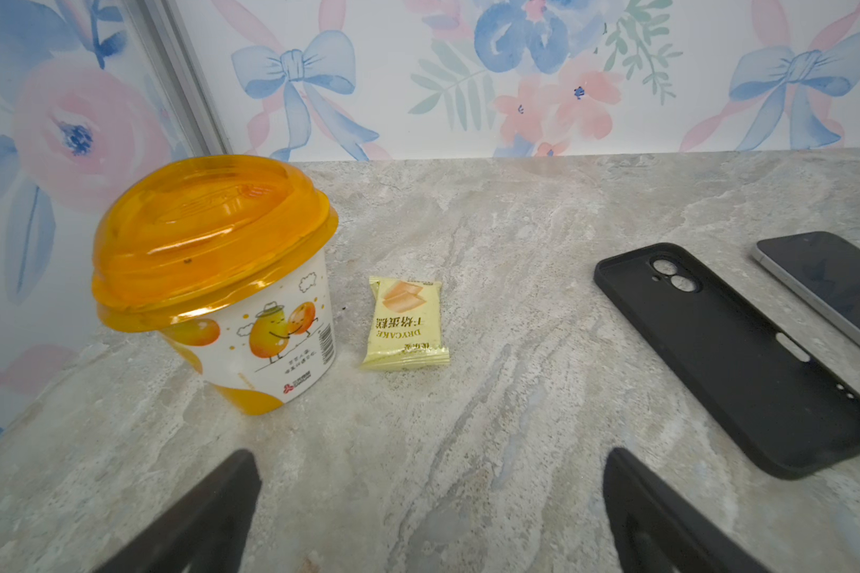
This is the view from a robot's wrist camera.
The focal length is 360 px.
Looking at the image, is the case at 790,412 situated on the gripper's left or right? Answer in JSON.
Answer:
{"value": "right"}
Camera distance of the case at 790,412 in centimetres? Answer in JSON.
Answer:
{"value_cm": 18.5}
